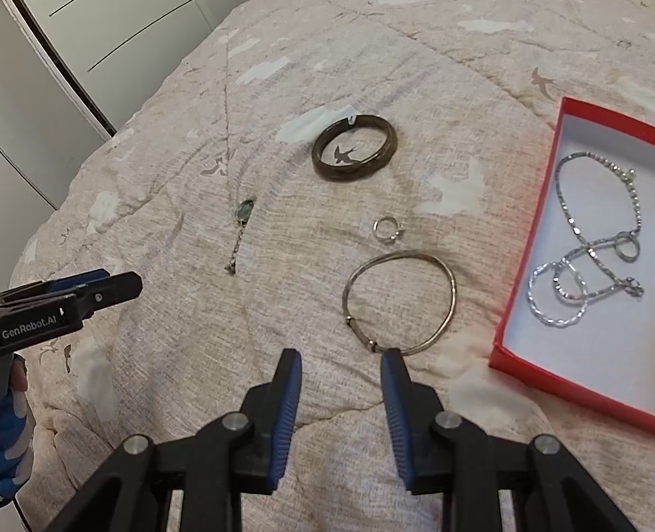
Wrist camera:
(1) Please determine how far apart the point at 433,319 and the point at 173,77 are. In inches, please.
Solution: 38.2 inches
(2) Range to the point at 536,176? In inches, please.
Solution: 7.7 inches
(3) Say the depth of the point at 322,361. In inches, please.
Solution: 7.3 inches
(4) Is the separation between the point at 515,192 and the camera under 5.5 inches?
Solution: no
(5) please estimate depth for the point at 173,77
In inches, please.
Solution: 30.6 inches
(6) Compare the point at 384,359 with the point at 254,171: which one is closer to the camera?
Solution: the point at 384,359
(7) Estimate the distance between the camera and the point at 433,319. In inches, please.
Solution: 6.9 inches
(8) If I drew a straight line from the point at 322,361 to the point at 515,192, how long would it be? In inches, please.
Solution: 6.5 inches
